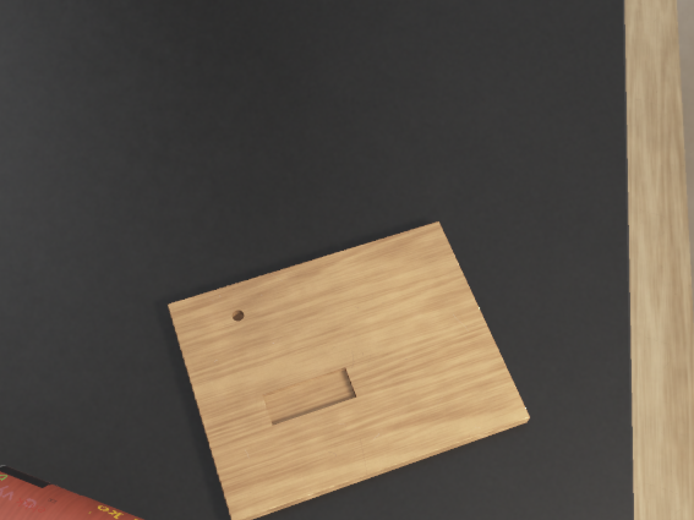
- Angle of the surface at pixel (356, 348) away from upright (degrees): 90
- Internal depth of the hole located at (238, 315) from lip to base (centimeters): 0.6
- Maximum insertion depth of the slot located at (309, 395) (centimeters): 0.4
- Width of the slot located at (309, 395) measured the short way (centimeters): 1.9
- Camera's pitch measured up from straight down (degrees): 27
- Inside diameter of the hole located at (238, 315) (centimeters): 0.7
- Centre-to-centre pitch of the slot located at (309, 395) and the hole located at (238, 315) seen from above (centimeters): 6.5
